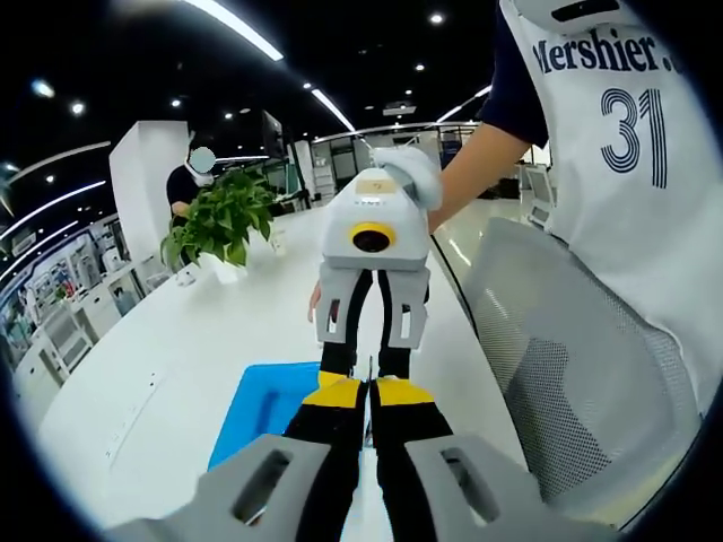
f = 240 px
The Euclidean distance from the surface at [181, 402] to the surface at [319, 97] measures four hundred seventy-five centimetres.
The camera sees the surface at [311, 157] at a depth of five hundred fifty-four centimetres.
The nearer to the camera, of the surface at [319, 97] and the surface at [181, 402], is the surface at [181, 402].
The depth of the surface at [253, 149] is four hundred seventy-eight centimetres.
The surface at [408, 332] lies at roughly sixteen centimetres from the camera.
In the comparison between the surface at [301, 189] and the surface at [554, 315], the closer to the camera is the surface at [554, 315].
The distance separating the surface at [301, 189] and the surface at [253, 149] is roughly four hundred thirty-three centimetres.
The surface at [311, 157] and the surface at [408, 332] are six hundred thirty-four centimetres apart.
